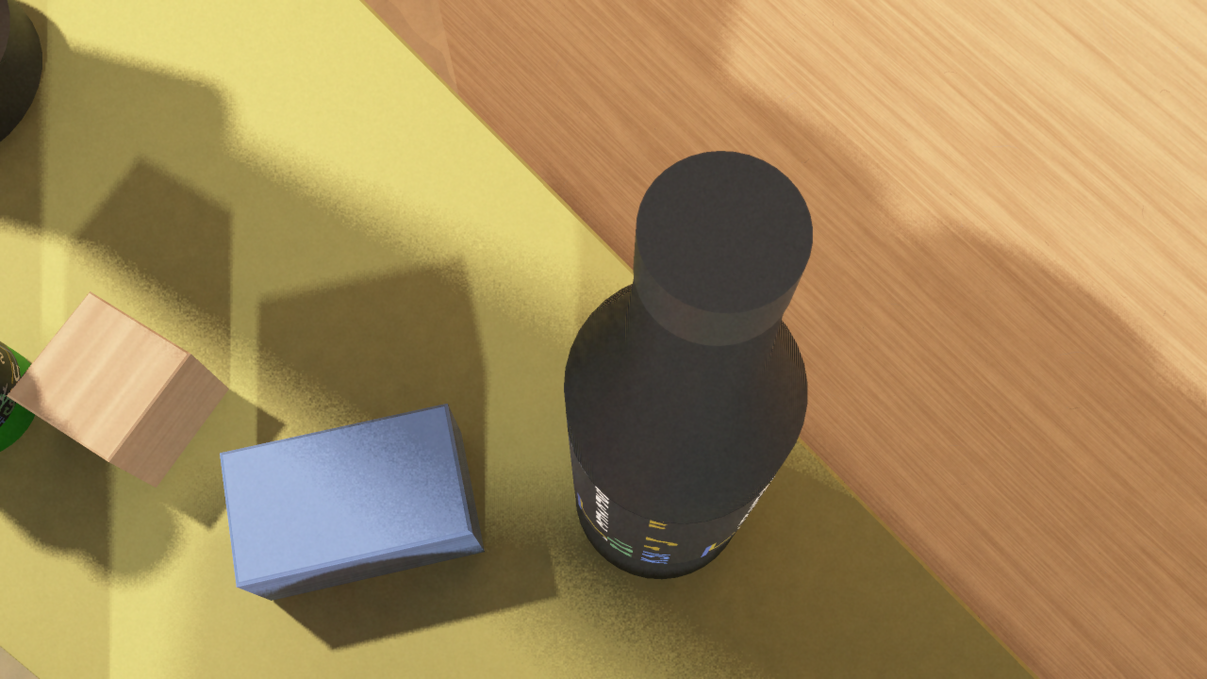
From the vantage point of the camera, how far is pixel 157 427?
0.391 meters

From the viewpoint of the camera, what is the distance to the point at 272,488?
1.216ft

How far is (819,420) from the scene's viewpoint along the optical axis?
0.842m

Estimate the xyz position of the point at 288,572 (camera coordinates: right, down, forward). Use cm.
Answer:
(-9.9, 7.4, 36.3)

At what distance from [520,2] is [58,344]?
0.442 m

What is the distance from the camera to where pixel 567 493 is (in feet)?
1.356

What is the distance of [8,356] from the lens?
0.407 meters

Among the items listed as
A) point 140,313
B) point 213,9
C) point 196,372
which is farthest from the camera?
point 213,9

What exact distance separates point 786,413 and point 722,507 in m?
0.032

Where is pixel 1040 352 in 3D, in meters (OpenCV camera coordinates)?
(0.203, 0.006, 0.535)

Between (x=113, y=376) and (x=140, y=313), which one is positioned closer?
(x=113, y=376)

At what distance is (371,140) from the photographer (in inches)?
18.07

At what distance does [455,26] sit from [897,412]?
1.455 ft

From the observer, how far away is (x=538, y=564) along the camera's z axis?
0.405m

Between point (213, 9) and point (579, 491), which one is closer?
point (579, 491)

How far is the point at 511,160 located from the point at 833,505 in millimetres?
182

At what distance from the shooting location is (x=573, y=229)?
447 millimetres
